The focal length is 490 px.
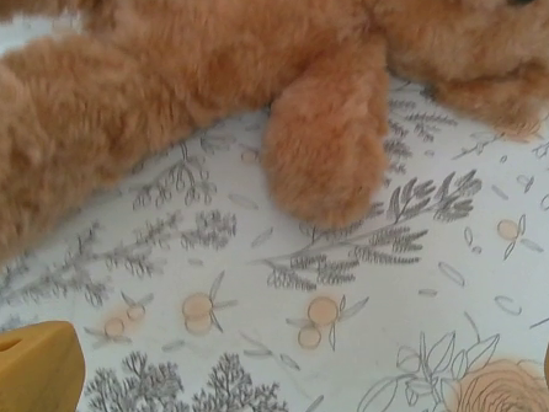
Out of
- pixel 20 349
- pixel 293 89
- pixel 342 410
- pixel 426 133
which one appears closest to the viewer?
pixel 20 349

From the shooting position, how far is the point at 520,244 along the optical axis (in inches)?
8.08

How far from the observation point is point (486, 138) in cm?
23.2

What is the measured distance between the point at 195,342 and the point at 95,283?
4.6cm

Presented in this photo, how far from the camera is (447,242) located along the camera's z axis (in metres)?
0.205

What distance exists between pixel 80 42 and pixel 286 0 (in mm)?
77

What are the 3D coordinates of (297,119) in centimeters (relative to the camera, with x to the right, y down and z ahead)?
(0.9, -3.4, 19.1)

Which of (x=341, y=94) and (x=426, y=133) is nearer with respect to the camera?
(x=341, y=94)

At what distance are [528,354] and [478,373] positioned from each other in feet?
0.074

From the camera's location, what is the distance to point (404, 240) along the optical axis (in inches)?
8.09

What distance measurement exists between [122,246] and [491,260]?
0.504 ft

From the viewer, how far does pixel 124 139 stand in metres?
0.180

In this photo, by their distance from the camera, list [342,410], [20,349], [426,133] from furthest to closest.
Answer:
[426,133]
[342,410]
[20,349]

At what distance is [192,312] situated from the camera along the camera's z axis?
0.626 feet

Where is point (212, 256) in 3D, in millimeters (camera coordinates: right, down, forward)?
(-25, 20, 201)

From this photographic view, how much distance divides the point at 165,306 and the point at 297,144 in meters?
0.080

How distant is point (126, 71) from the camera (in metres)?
0.176

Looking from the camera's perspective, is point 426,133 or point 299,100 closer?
point 299,100

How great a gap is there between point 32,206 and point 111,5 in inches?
3.26

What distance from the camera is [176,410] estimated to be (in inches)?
6.91

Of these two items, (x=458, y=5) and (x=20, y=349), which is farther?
(x=458, y=5)

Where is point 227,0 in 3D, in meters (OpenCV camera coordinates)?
(-0.018, -0.078, 0.180)

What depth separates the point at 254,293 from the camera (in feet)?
0.638
